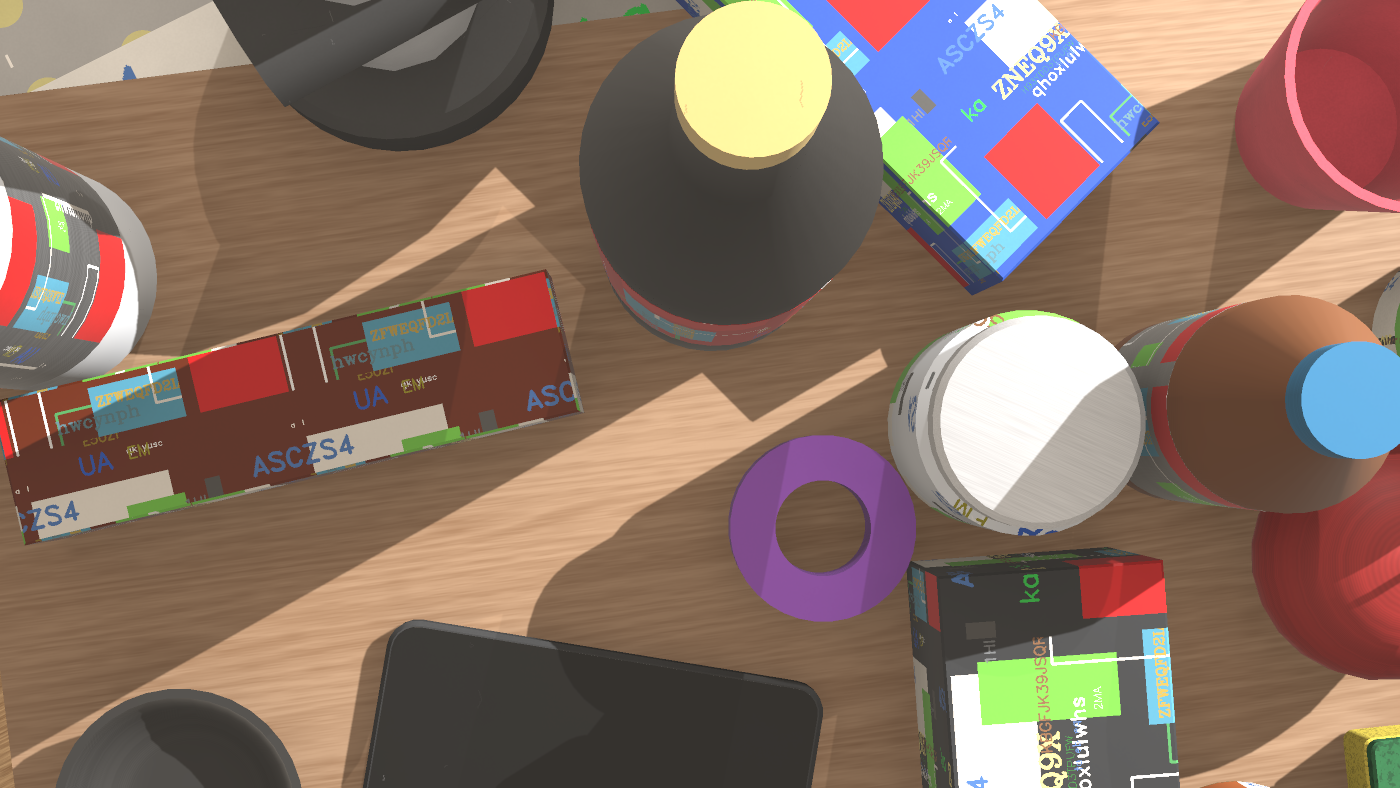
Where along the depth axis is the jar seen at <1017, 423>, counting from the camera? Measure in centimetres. 57.6 cm
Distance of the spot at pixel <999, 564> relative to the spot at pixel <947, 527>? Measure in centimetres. 4.7 cm
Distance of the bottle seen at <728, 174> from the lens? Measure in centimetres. 40.3 cm
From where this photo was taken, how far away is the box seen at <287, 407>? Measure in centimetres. 63.4 cm
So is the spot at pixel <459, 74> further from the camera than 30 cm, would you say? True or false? True
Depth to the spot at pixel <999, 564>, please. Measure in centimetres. 62.9 cm
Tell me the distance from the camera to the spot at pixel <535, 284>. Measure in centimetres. 63.7 cm
